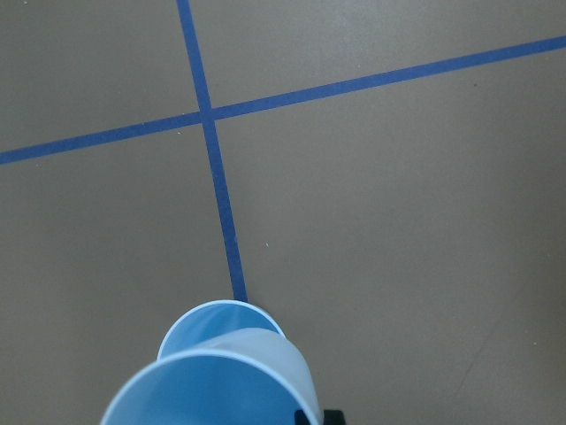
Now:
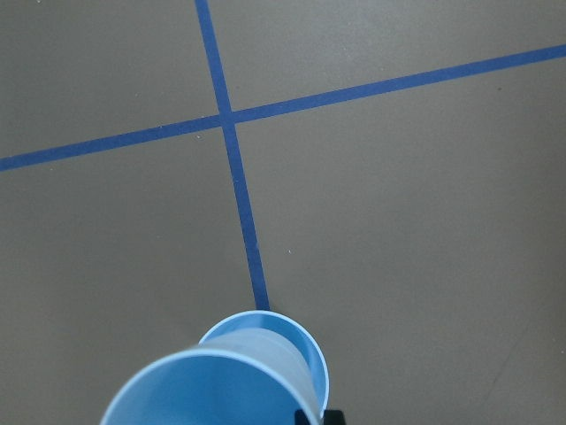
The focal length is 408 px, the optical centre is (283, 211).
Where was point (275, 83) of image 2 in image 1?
[254, 81]
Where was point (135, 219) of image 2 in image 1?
[118, 213]
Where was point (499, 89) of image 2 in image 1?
[474, 86]
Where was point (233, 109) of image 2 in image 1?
[212, 106]
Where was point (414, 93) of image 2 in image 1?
[390, 89]
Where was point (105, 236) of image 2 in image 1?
[89, 230]
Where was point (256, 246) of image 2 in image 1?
[234, 240]
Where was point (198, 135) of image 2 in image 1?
[179, 131]
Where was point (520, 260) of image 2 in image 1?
[493, 254]
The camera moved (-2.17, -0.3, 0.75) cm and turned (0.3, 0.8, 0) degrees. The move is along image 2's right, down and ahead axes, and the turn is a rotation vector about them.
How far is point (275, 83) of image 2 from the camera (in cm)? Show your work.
Same point in image 1: (254, 81)
Lens distortion: small
With the camera's turn undone = (254, 81) rotated by (-0.3, -0.8, 0) degrees = (248, 83)
Disparity in x = 248 − 275 = -27 px
Pixels from centre = 248 − 283 = -35 px
Depth = (focal length × move right − pixels from centre × move ahead) ÷ disparity = (408 × (-2.17) − (-35) × 0.75) ÷ (-27) = (-885.36 − (-26.25)) ÷ (-27) = -859.11 ÷ (-27) = 31.8 cm
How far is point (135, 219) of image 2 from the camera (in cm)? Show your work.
Same point in image 1: (118, 213)
Lens distortion: small
With the camera's turn undone = (118, 213) rotated by (-0.3, -0.8, 0) degrees = (111, 215)
Disparity in x = 111 − 135 = -24 px
Pixels from centre = 111 − 283 = -172 px
Depth = (focal length × move right − pixels from centre × move ahead) ÷ disparity = (408 × (-2.17) − (-172) × 0.75) ÷ (-24) = (-885.36 − (-129)) ÷ (-24) = -756.36 ÷ (-24) = 31.5 cm
